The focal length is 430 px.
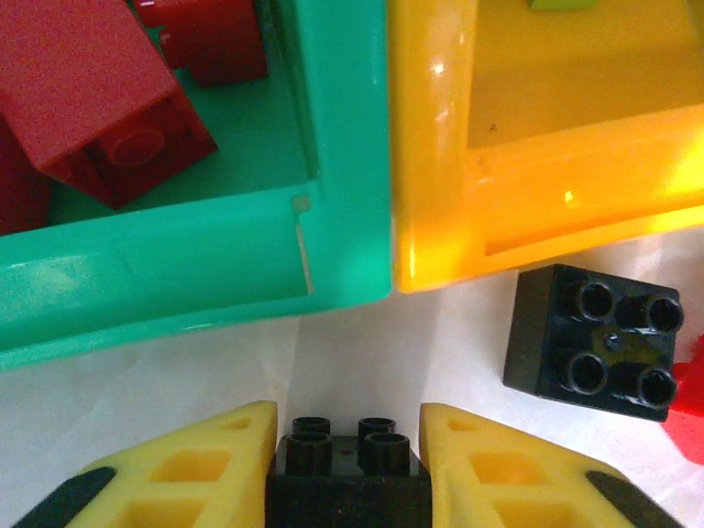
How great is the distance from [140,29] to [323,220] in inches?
2.22

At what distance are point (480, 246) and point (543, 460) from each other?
1.45 inches

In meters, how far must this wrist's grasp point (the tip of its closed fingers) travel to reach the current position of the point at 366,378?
0.021

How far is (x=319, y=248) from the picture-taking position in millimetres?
73

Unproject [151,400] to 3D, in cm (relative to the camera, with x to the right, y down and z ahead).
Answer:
(-4.9, 3.4, 10.9)

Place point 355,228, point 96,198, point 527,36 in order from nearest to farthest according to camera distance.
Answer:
point 355,228 → point 96,198 → point 527,36

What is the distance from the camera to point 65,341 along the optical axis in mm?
79

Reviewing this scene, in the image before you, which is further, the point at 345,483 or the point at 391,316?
the point at 391,316

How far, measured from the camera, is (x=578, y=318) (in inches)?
3.86

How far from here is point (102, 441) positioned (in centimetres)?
10.8

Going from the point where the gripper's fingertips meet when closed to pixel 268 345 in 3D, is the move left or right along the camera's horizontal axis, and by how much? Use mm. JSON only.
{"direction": "left", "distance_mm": 21}

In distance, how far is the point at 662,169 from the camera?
0.080 m

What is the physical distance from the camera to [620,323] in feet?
0.327

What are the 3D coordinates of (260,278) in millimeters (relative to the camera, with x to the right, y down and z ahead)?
(-15, 2, 78)

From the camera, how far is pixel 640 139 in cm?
7.5

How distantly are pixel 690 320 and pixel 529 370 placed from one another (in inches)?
2.28

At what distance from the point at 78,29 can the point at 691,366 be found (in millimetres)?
159

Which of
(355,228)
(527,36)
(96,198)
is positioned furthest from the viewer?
(527,36)

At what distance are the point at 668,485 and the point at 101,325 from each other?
145 mm

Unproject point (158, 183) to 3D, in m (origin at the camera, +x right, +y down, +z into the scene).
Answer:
(-0.048, -0.022, 0.112)

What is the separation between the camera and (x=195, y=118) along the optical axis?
0.315 feet

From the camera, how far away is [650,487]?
0.115 metres

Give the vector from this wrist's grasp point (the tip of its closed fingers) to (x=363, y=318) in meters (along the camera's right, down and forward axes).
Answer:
(0.004, -0.021, 0.022)

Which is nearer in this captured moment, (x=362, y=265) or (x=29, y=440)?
(x=362, y=265)

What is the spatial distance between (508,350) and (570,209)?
48 mm

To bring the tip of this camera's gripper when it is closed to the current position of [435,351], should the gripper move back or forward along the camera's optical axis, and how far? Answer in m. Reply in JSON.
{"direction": "forward", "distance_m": 0.022}
